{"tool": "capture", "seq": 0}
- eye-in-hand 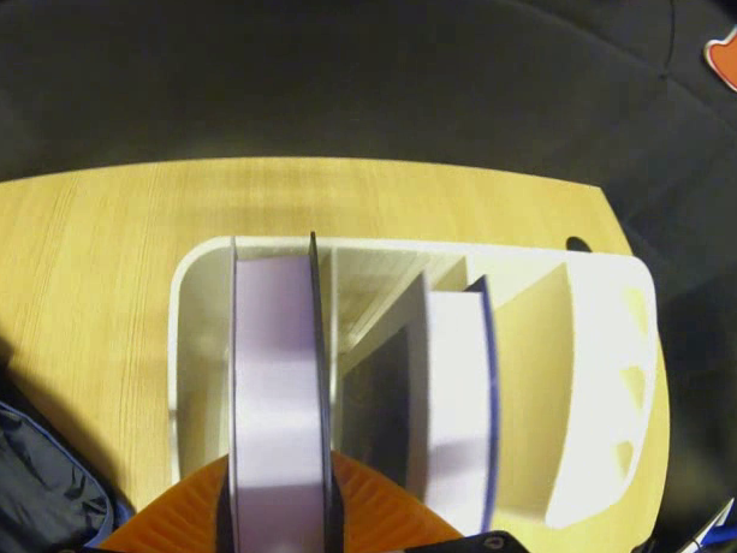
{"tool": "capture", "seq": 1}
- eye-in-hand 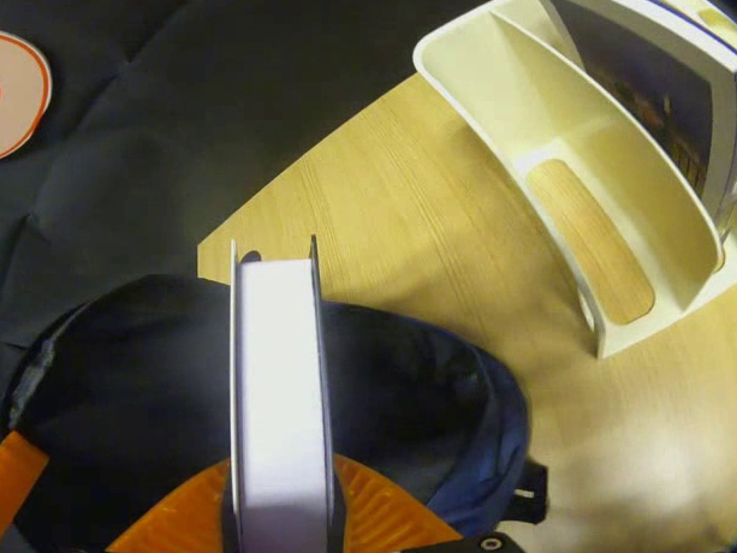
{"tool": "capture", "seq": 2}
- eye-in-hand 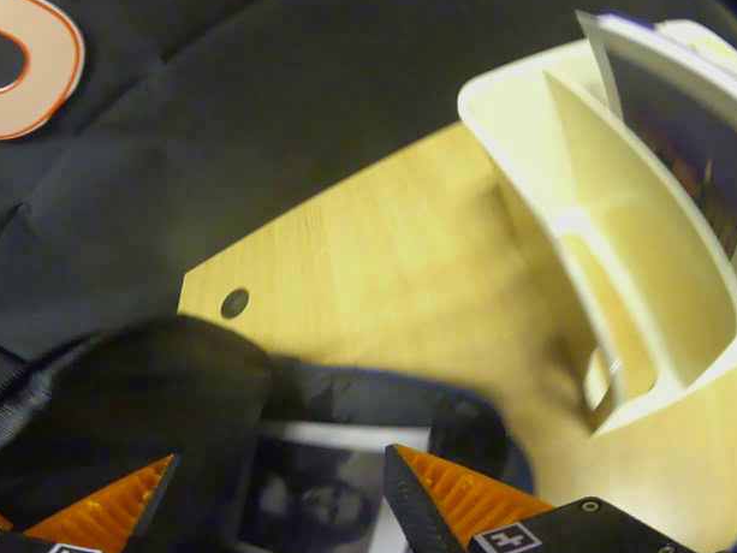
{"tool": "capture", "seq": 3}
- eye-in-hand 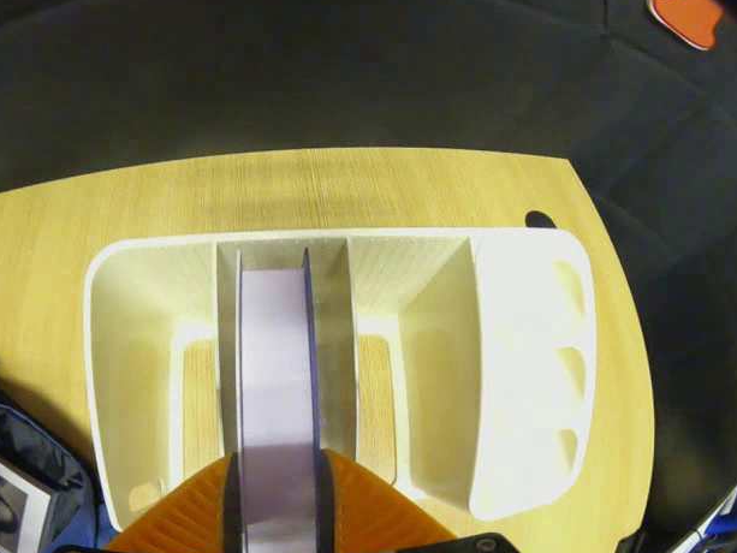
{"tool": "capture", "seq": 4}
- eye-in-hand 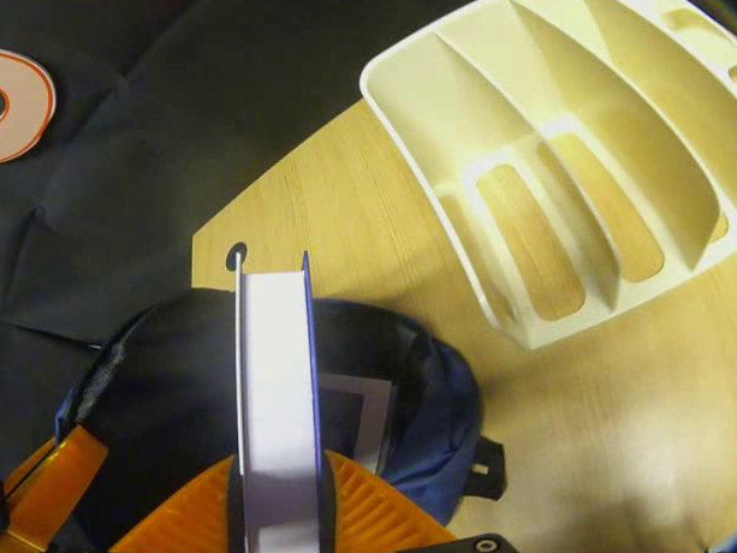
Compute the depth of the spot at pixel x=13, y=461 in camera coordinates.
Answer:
Roughly 507 mm
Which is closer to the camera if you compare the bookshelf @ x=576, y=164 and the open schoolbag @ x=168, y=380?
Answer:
The open schoolbag
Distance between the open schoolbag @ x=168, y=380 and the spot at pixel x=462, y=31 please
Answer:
Roughly 356 mm
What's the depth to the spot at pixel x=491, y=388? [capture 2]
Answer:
Roughly 299 mm
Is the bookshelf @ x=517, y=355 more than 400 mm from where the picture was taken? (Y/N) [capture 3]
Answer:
N
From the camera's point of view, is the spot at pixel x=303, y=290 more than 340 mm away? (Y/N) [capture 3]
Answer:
N
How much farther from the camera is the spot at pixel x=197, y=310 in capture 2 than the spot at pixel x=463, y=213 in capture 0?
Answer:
82 mm
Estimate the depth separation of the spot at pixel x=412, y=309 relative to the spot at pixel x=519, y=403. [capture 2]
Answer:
Roughly 105 mm
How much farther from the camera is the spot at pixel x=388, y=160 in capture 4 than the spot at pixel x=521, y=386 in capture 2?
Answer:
191 mm
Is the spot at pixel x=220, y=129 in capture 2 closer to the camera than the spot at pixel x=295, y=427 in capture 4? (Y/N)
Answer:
N
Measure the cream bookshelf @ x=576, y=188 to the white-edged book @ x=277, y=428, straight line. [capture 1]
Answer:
Roughly 336 mm
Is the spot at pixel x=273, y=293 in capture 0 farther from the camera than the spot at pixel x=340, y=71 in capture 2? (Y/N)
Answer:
N
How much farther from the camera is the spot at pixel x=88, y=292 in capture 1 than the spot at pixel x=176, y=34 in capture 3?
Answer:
360 mm
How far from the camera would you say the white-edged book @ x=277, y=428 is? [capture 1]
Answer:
Roughly 117 mm
